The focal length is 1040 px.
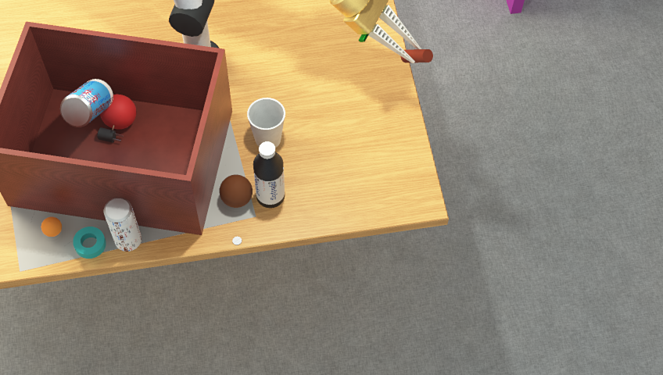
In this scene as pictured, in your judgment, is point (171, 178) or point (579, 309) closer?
point (171, 178)

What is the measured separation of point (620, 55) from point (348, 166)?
1.295 m

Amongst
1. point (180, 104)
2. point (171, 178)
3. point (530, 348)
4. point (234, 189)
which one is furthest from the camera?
point (530, 348)

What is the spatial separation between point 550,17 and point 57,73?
1603mm

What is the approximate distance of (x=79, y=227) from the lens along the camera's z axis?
81.77 inches

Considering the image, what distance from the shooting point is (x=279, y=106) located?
6.949ft

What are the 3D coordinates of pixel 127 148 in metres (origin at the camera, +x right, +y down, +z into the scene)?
(-0.426, -0.082, 2.166)

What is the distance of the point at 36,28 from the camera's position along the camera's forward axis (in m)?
2.048

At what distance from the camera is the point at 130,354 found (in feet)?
8.576

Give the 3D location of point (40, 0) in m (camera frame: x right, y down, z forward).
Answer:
(-0.660, -0.424, 2.355)

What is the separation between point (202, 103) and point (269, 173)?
295 mm

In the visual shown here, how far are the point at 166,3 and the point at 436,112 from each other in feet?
3.093

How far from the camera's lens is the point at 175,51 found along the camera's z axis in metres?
2.042

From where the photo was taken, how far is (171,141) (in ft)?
7.139

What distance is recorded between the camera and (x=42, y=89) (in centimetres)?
216.9

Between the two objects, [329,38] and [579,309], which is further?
[579,309]

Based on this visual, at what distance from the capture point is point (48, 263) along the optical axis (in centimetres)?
203.8
